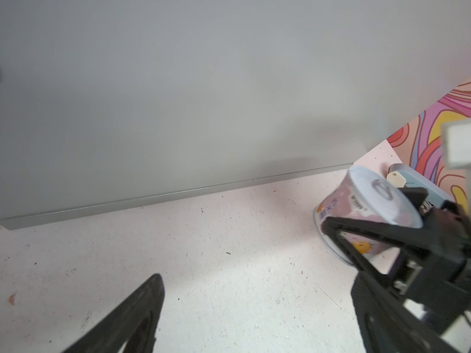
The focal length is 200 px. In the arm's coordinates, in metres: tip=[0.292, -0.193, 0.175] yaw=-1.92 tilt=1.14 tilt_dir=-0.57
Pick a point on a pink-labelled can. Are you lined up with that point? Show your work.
Pink-labelled can: pixel (366, 199)
Spot straight below the gripper: (191, 310)
Offset right in the image ≈ 0.109 m
Offset up in the image ≈ 0.071 m
Image right, in the arm's axes = (cos(yaw), sin(yaw)) = (cos(-1.92), sin(-1.92)) = (-0.342, -0.940)
Image up, in the arm's axes = (-sin(yaw), cos(yaw)) = (0.940, -0.342)
Move = offset right × image right + offset up × image up = 0.109 × (-0.342, -0.940) + 0.071 × (0.940, -0.342) = (0.029, -0.127) m
Goal = tip + move = (0.292, -0.193) + (0.029, -0.127) = (0.321, -0.320) m
Distance to move = √(0.029² + (-0.127)²) = 0.130 m
Lined up (within 0.02 m)? 0.130 ≥ 0.02, so no
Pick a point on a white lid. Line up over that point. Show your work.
White lid: pixel (386, 200)
Spot straight below the gripper: (191, 310)
Offset right in the image ≈ 0.133 m
Offset up in the image ≈ 0.073 m
Image right, in the arm's axes = (cos(yaw), sin(yaw)) = (cos(-1.92), sin(-1.92)) = (-0.342, -0.940)
Image up, in the arm's axes = (-sin(yaw), cos(yaw)) = (0.940, -0.342)
Move = offset right × image right + offset up × image up = 0.133 × (-0.342, -0.940) + 0.073 × (0.940, -0.342) = (0.023, -0.150) m
Goal = tip + move = (0.292, -0.193) + (0.023, -0.150) = (0.315, -0.343) m
Distance to move = √(0.023² + (-0.150)²) = 0.152 m
Lined up before moving (within 0.02 m)? 0.152 ≥ 0.02, so no
